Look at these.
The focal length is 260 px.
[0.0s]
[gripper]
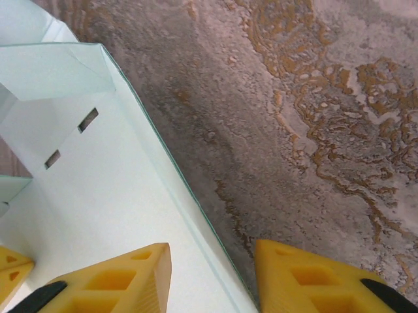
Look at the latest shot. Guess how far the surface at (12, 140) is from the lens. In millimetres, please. 183 mm
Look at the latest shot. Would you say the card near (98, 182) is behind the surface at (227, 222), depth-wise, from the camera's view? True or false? true
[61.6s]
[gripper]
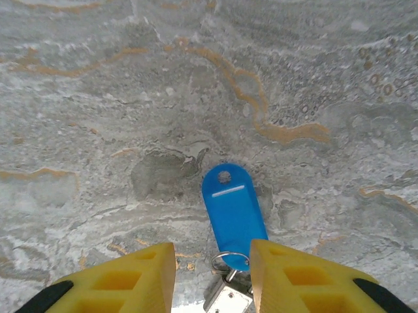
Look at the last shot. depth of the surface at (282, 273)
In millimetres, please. 67 mm
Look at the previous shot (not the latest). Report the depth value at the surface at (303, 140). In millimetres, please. 105 mm
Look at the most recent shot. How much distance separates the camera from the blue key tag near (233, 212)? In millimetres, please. 111 mm
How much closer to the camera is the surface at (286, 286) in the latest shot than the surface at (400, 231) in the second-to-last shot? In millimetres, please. 34 mm
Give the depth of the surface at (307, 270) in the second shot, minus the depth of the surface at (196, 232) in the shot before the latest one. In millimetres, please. -58 mm
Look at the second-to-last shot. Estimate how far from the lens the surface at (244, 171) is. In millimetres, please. 116 mm
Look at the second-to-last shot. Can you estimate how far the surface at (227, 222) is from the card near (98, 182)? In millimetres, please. 82 mm
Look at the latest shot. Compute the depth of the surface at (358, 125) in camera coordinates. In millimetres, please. 109 mm
